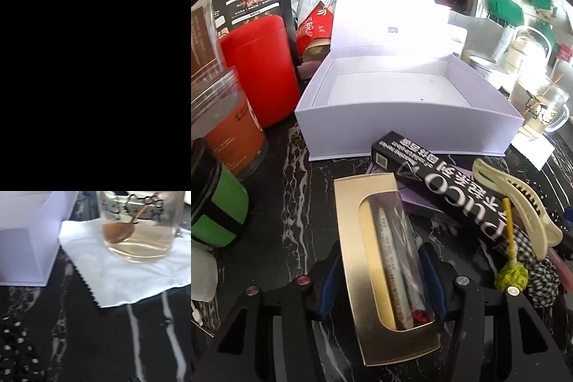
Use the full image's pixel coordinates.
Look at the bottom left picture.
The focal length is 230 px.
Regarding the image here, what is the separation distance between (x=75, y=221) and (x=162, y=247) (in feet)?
0.406

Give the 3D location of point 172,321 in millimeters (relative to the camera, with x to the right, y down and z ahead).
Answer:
(59, 24, 163)

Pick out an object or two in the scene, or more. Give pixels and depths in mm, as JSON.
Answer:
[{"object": "dotted black scrunchie", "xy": [24, 373], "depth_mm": 111}, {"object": "white napkin", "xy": [134, 274], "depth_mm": 196}]

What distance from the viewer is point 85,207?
0.304 meters

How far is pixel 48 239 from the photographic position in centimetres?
19.6

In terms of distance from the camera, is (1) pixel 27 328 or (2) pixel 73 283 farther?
(2) pixel 73 283

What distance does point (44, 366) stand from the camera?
138 millimetres

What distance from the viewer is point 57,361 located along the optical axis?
14.0 cm

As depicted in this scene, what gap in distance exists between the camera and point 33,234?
0.527ft

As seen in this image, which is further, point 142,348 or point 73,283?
point 73,283

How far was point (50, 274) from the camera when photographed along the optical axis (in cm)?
20.2

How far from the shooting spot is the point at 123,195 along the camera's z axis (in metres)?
0.161

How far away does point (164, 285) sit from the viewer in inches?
7.35

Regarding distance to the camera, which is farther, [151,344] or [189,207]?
[189,207]

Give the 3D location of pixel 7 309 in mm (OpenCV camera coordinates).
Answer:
(-72, 18, 173)

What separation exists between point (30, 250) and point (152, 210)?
0.324ft

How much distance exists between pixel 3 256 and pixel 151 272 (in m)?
0.127

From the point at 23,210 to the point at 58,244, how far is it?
0.391 ft
